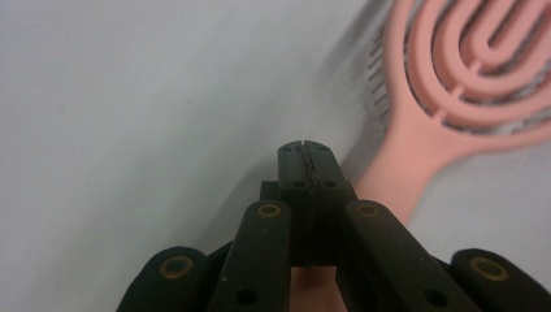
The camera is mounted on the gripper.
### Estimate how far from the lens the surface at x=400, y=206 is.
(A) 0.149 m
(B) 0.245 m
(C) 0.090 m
C

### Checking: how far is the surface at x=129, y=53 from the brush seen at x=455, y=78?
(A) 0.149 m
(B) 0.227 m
A

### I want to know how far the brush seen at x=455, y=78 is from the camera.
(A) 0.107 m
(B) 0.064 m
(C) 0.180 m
A

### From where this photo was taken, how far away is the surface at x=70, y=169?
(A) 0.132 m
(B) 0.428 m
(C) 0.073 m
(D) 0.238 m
A

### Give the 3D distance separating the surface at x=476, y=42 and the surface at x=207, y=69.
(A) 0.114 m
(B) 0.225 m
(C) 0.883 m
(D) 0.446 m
A

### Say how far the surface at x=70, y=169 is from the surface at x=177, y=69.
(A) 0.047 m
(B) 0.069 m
B

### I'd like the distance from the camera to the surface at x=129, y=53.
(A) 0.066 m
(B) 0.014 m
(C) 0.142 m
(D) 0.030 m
C

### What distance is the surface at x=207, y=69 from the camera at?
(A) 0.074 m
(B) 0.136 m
B

